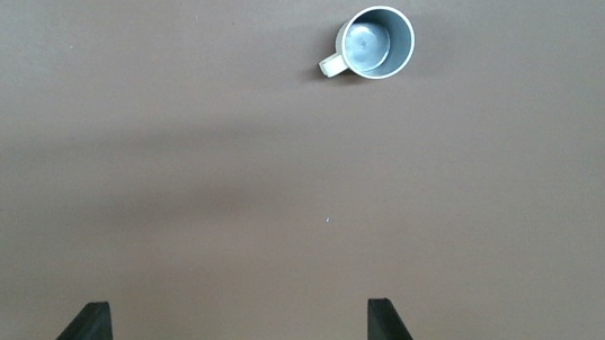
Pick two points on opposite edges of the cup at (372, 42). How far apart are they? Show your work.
Physical size ~ 9.4 cm
Endpoints: (336, 42), (414, 42)
Size in pixels = 414 - 336 = 78 px
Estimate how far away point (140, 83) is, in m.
0.62
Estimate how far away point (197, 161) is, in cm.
64.4
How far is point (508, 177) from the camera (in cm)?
62.9
